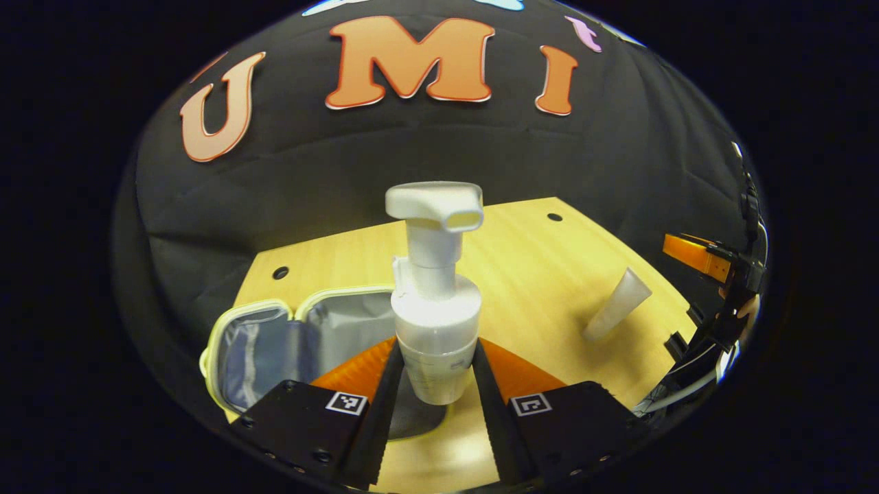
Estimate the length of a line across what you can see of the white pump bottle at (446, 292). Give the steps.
True size: about 4.2 cm
Opposite edges: (393, 296), (479, 291)
Apparent size = sqrt((479 - 393)^2 + (296 - 291)^2) = 86 px
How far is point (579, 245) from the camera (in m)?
0.544
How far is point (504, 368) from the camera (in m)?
0.095
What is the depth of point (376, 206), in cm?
60.6
